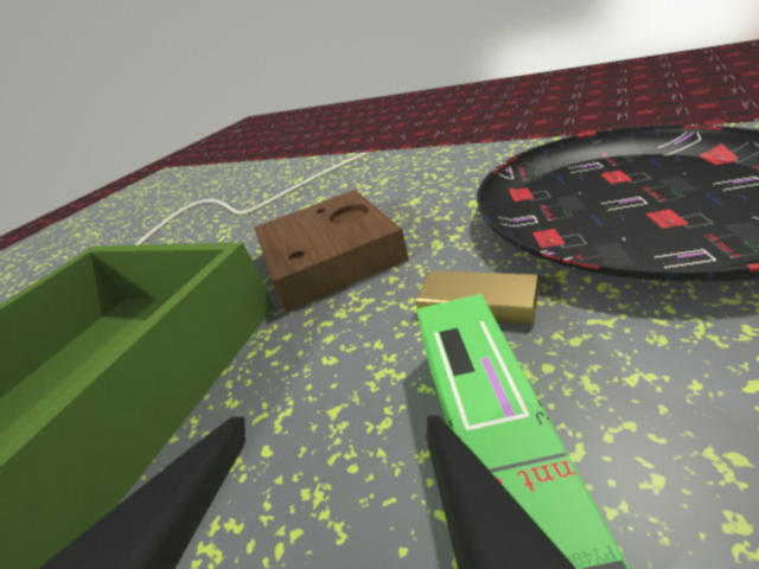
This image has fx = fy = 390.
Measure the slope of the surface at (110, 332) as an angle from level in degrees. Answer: 0
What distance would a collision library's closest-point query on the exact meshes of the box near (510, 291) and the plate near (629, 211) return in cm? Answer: 1.0
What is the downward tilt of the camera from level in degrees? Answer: 35
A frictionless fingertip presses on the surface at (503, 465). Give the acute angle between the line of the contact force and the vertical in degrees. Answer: 0
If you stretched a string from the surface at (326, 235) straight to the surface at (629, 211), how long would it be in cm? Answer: 19.6
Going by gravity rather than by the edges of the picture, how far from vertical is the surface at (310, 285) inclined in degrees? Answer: 0
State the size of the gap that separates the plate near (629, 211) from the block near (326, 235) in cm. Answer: 5.2
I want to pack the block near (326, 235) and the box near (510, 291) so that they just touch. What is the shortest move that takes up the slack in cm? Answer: 3.5
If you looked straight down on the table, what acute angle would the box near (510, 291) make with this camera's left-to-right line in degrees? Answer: 22
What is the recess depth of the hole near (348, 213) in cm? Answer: 0.5
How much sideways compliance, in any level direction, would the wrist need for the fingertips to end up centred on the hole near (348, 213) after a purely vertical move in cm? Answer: 20.4
